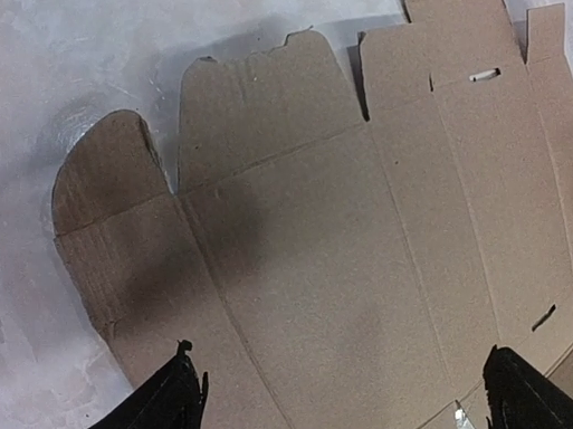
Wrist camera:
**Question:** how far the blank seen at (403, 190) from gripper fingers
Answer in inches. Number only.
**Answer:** 4.4

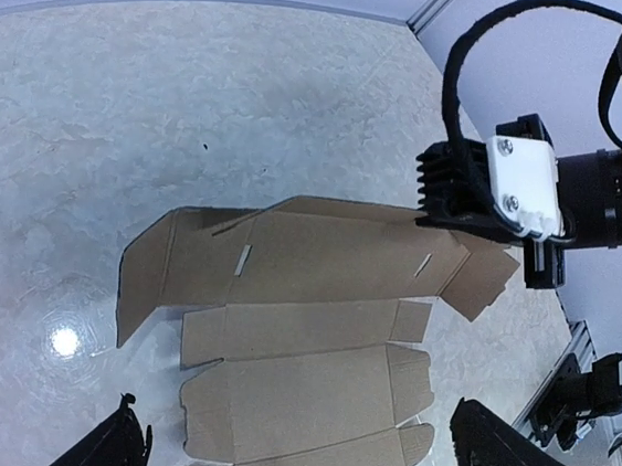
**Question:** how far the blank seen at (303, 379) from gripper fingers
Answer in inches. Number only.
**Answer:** 9.8

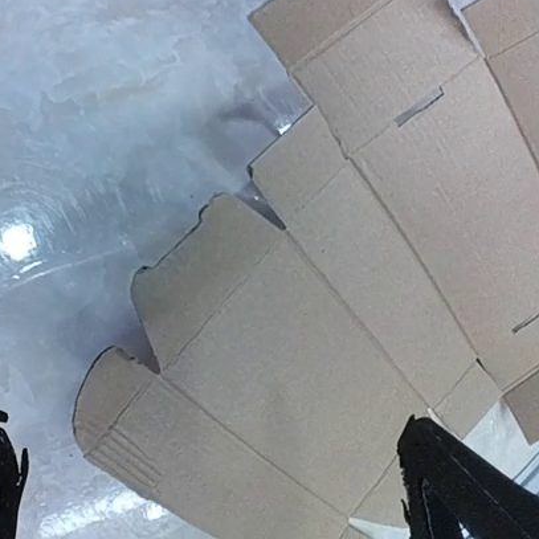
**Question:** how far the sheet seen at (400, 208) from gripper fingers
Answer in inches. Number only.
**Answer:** 7.2

